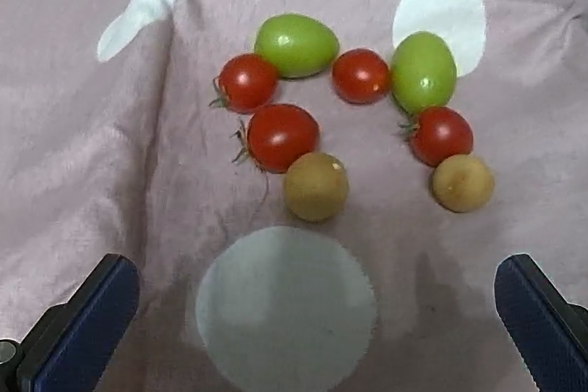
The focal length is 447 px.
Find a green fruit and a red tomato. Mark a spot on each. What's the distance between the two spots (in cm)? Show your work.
Green fruit: at (295, 43), depth ≈ 22.0 cm
Red tomato: at (249, 82), depth ≈ 20.5 cm
Gap in the image plane ≈ 3.0 cm
Depth gap = 22.0 − 20.5 = 1.5 cm
Straight-line distance = √(gap in the image plane² + depth gap²) = √(3.0² + 1.5²) = 3.4 cm
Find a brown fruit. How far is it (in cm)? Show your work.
Location: (316, 186)
Opposite edges: (304, 221), (327, 153)
Span in the image = √((327 − 304)² + (221 − 153)²) = 72 px
True span ≈ 2.8 cm
Distance from the camera = focal length × true span / span in the image = 447 × 2.8 / 72 = 17.4 cm
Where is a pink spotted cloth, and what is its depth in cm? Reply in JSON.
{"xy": [34, 85], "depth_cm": 20.5}
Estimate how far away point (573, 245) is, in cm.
18.5
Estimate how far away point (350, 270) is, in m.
0.170
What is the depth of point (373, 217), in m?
0.188
